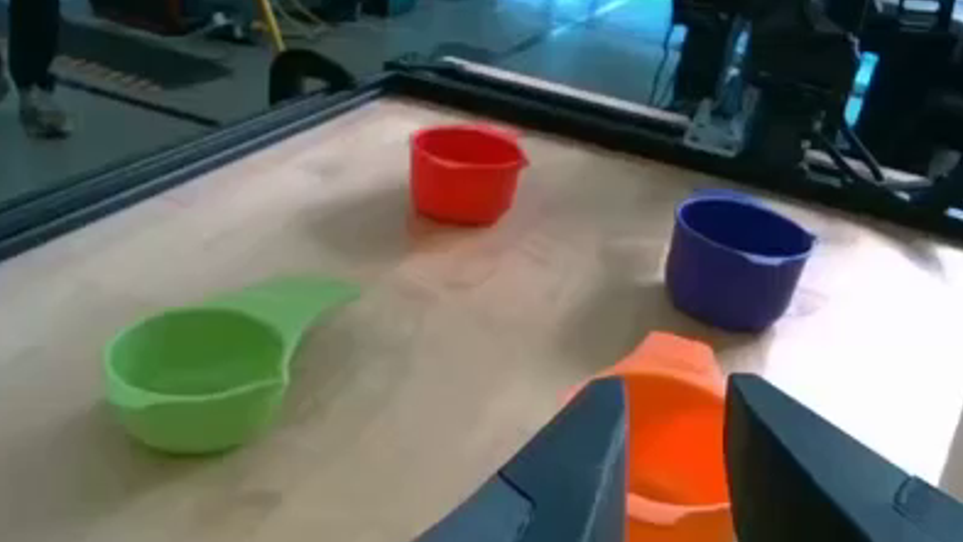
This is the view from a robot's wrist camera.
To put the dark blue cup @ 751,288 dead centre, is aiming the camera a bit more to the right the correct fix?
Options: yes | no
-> yes
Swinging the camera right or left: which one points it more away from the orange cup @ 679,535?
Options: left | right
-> left
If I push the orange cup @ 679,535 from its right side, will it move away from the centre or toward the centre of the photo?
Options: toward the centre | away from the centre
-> toward the centre
